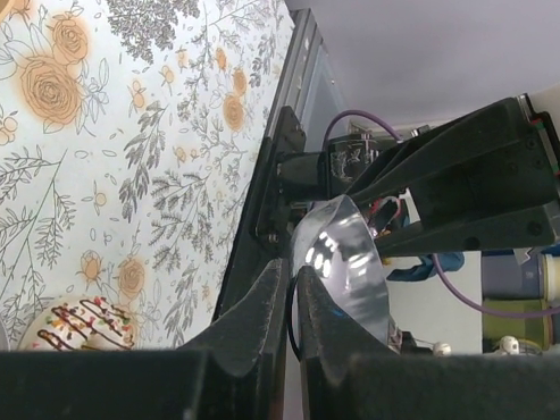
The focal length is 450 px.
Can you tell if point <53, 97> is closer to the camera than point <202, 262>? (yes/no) Yes
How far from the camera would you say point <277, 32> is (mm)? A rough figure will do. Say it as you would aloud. Five hundred ninety-one millimetres
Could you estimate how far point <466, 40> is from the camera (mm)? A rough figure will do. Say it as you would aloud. Six hundred eighty millimetres
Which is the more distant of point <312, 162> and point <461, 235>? Point <312, 162>
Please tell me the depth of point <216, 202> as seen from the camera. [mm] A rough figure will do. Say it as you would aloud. Four hundred forty-seven millimetres
